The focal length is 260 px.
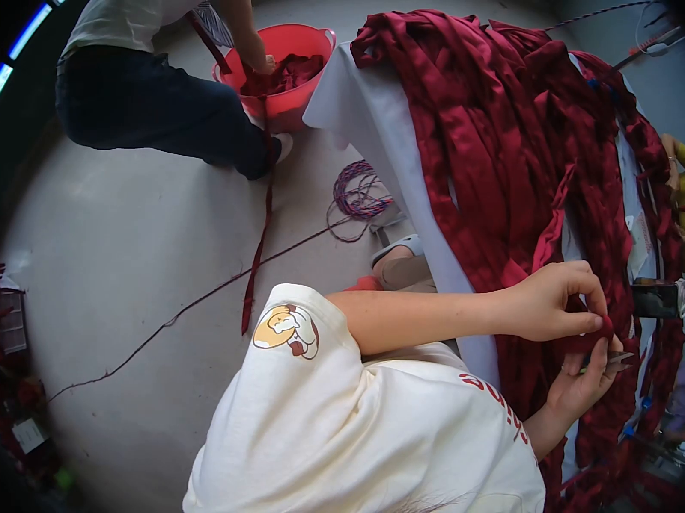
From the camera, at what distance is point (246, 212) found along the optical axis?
1.077 metres

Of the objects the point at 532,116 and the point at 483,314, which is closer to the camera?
the point at 483,314

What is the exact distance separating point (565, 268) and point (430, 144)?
0.746ft

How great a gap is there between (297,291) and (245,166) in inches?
36.15

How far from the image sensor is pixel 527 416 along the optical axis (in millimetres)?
282

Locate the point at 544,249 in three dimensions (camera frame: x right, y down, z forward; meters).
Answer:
(0.254, -0.011, 0.260)

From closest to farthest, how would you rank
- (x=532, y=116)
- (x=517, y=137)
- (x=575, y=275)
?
(x=575, y=275) < (x=517, y=137) < (x=532, y=116)

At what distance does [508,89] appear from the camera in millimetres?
276

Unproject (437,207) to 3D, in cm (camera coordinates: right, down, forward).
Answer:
(12.5, -6.5, 32.6)

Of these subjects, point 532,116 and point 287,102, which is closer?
point 532,116

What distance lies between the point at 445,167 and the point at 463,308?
19.7 cm

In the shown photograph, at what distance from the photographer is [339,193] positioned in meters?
1.085

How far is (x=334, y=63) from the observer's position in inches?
14.43

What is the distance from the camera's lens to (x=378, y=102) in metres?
0.324

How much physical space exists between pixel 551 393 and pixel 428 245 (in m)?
0.259

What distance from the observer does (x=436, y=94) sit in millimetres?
282

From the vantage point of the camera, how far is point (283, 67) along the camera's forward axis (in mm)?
869

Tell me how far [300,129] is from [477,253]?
3.267 ft

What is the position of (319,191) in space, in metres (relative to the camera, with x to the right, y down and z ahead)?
(-0.099, -0.276, 1.089)

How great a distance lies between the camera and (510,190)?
26.9 cm

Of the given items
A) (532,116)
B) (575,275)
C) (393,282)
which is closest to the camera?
(575,275)

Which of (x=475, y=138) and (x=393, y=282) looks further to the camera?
(x=393, y=282)

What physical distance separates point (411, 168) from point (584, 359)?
0.325 metres
